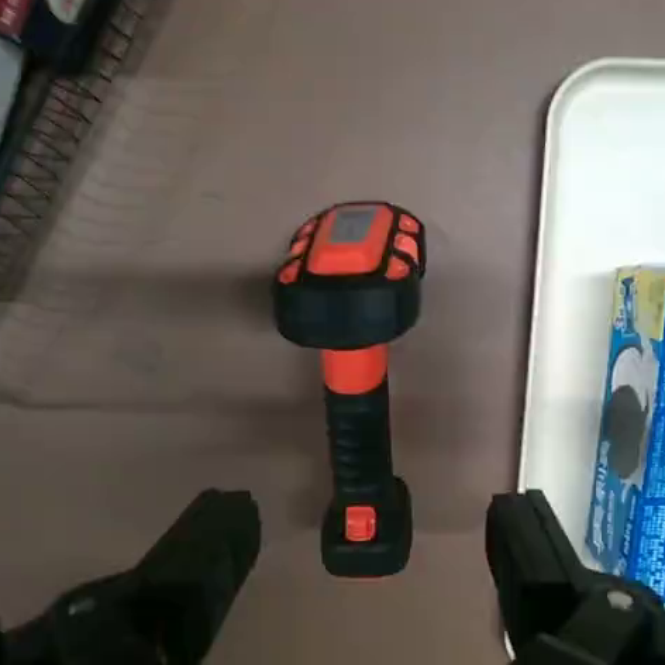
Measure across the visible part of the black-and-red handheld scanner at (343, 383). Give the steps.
True size ≈ 19.6 cm
Edge pixels: (335, 574), (352, 204)
Size in the image = √((352 − 335)² + (574 − 204)²) = 370 px
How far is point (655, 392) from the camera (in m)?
0.265
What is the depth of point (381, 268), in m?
0.244
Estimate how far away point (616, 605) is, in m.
0.091
